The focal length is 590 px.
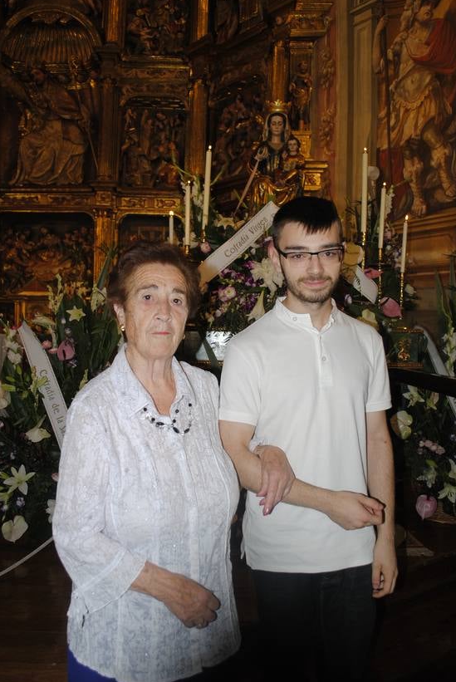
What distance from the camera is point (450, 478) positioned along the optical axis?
3.49 meters

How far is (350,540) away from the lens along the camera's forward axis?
4.96 ft

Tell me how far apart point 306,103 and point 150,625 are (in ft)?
25.6

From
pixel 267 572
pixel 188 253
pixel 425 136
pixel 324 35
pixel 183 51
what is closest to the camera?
pixel 267 572

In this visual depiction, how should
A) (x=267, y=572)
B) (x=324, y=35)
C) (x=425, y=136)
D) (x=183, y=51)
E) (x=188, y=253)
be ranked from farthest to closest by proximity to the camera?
(x=183, y=51)
(x=324, y=35)
(x=425, y=136)
(x=188, y=253)
(x=267, y=572)

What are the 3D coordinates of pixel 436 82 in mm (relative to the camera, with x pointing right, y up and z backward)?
(2335, 2892, -6580)

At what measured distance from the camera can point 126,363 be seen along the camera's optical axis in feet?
4.91

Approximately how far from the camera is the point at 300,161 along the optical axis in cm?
466

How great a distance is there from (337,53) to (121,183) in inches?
162

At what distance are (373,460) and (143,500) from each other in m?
0.67

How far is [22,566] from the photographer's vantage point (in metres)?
3.01

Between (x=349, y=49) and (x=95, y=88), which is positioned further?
(x=95, y=88)

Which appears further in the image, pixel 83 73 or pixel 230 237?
pixel 83 73

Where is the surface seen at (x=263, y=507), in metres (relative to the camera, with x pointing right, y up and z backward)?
(0.09, -0.42, -1.47)

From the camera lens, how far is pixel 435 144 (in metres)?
6.57

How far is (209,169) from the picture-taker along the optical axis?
3.12 m

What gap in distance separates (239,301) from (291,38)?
21.2 feet

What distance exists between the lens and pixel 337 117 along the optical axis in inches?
300

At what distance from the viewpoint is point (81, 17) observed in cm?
1006

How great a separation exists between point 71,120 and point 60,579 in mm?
9101

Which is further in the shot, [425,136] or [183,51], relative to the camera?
[183,51]

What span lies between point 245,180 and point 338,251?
7250mm

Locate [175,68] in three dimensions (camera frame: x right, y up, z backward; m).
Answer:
(-0.88, 4.57, -9.91)
